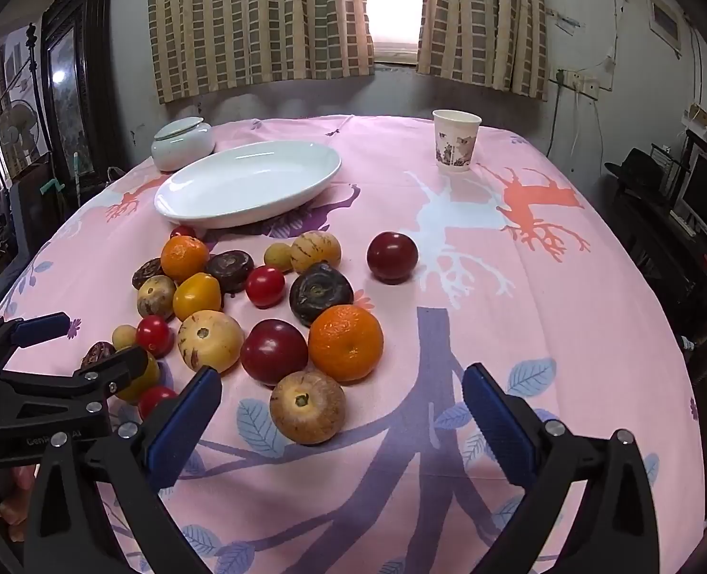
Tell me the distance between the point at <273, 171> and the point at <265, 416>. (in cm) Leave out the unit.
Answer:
34.9
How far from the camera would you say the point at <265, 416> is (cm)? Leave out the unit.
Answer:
15.9
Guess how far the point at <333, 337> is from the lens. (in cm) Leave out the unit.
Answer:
16.2
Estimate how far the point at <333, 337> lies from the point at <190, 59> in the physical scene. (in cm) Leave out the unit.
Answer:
122.8
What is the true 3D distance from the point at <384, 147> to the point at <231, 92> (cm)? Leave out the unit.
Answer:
92.9
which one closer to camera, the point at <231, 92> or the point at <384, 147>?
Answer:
point at <384, 147>
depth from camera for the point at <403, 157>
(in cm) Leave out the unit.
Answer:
42.5
